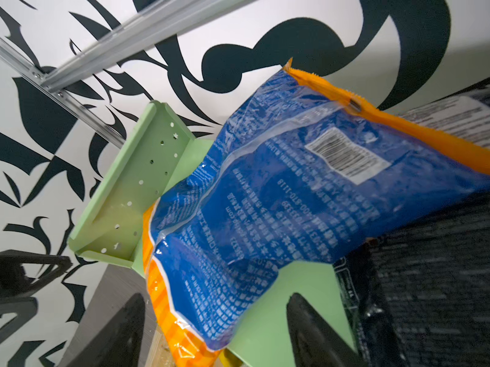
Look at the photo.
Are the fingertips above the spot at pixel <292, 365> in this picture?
yes
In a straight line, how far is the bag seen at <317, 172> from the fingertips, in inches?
3.1
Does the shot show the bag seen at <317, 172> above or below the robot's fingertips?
above
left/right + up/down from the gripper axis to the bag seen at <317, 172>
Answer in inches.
right: 2.1 and up: 1.7
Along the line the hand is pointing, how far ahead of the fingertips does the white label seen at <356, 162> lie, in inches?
1.4
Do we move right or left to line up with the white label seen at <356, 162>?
right
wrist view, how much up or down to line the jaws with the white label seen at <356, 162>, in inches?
up: 2.0
